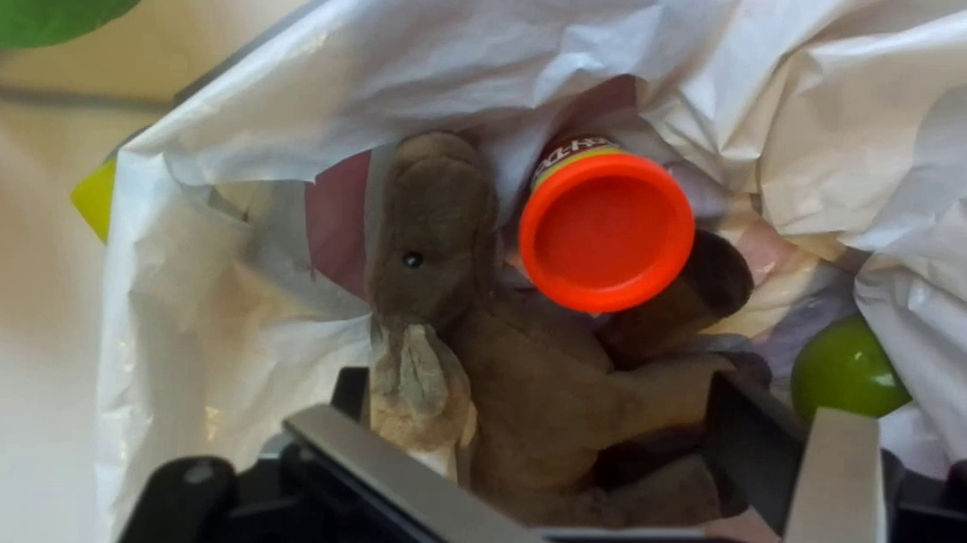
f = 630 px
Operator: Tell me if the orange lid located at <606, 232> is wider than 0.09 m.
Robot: no
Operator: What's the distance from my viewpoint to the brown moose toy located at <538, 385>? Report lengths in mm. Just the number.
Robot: 225
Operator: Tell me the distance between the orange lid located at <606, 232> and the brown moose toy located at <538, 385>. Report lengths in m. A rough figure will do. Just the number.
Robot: 0.06
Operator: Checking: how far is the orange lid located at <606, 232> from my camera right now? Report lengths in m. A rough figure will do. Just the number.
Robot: 0.19
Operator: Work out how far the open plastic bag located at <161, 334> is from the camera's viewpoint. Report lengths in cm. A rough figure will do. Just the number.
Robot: 19
